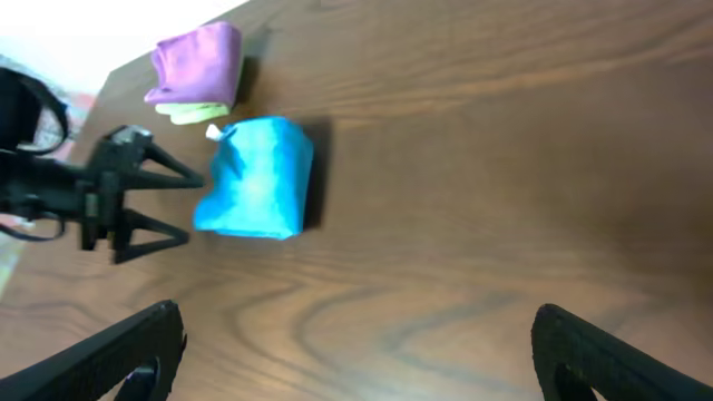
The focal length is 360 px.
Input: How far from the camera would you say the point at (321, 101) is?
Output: 455 millimetres
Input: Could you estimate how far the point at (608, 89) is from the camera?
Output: 281 millimetres
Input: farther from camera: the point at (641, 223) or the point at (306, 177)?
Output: the point at (306, 177)
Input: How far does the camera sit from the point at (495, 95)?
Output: 331 millimetres
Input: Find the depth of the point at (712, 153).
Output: 232 millimetres
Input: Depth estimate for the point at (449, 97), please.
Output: 356 millimetres
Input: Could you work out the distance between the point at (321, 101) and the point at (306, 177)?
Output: 121 millimetres
